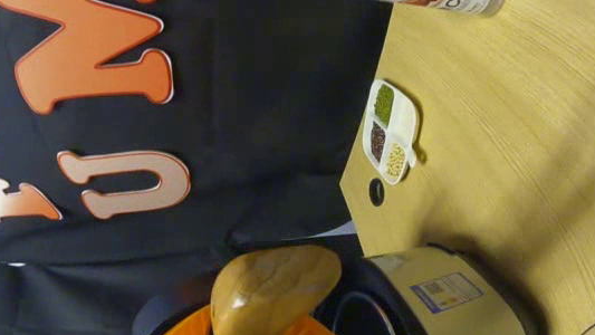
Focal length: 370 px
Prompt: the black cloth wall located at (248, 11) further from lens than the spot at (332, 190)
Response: no

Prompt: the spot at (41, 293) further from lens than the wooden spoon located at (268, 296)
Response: yes

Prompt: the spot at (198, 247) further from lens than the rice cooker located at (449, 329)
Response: yes

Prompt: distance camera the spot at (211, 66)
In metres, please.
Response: 0.603 m or so.

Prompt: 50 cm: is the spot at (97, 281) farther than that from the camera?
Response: yes

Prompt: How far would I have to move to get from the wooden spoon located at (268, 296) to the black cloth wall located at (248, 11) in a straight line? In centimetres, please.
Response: The distance is about 55.7 cm.

